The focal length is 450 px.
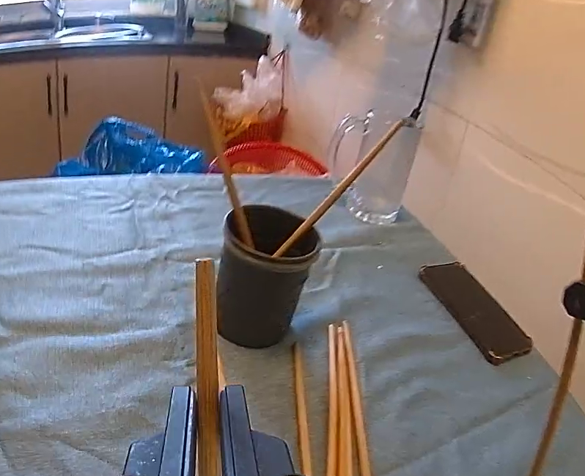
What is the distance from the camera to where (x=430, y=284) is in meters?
0.530

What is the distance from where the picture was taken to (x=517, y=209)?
0.648m

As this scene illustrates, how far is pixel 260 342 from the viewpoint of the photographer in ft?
1.255

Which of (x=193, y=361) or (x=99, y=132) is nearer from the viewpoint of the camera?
(x=193, y=361)

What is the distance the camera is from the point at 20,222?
46.6 cm

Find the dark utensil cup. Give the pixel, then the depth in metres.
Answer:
(261, 300), 0.358 metres

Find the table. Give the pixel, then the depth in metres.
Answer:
(67, 307), 0.369 metres

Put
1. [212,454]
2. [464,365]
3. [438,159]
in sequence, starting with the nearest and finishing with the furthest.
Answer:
[212,454] < [464,365] < [438,159]

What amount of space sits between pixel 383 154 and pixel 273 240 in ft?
0.909

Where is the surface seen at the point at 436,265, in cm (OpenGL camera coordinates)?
(19.5, -3.3, -58.5)

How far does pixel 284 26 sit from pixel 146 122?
0.564m

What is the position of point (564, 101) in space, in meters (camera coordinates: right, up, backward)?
(0.399, 0.201, -0.545)

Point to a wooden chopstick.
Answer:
[204,321]

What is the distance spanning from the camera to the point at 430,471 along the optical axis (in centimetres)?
30.8

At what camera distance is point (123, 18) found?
166.4 cm

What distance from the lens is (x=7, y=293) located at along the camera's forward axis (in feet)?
1.190

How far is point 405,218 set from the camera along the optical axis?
26.70 inches

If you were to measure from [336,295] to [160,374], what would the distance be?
0.213 m

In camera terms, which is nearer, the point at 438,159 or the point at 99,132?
the point at 438,159

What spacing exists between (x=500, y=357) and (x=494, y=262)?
0.297 m
